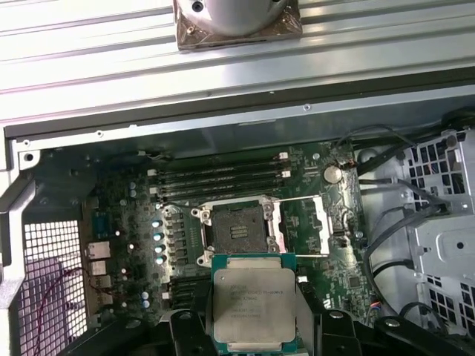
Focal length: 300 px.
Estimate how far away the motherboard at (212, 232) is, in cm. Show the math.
Physical size ≈ 30.5 cm
Edge pixels: (92, 234), (365, 231)
Size in the image = √((365 − 92)² + (234 − 231)²) = 273 px
Depth = focal length × physical size / size in the image = 300 × 30.5 / 273 = 33.5 cm
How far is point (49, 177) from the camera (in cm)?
22.6
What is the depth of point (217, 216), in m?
0.33
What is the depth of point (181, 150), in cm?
32.2
